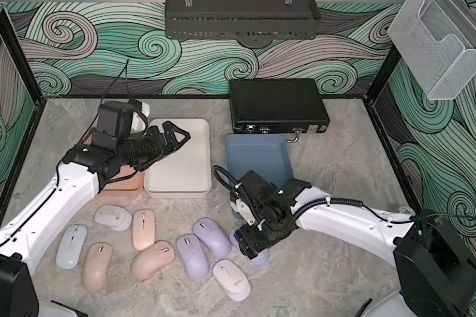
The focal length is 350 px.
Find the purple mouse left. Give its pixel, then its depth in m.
(196, 265), 0.845 m
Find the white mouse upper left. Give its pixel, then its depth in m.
(118, 218), 0.911 m
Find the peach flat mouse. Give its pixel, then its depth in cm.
(143, 220), 91.8 cm
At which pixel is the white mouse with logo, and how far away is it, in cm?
(229, 277), 82.1 cm
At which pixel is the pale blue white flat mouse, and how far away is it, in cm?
(67, 255), 86.9 cm
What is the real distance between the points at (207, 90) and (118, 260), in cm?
66.4
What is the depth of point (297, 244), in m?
0.897
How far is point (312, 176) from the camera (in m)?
1.034
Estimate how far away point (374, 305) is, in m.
0.631
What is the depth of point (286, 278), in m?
0.848
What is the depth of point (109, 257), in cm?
86.1
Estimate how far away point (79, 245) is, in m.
0.877
